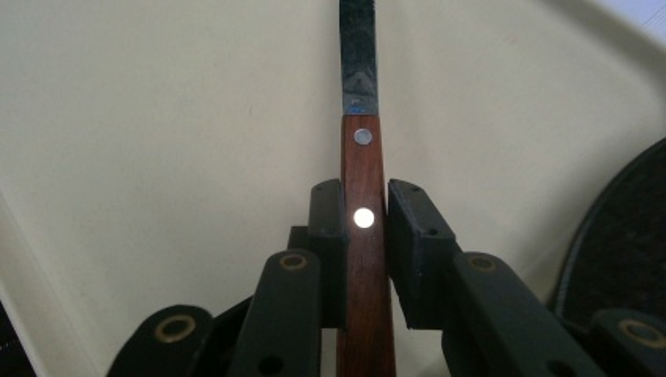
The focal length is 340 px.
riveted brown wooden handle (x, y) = (363, 195)
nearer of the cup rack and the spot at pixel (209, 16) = Not in this picture
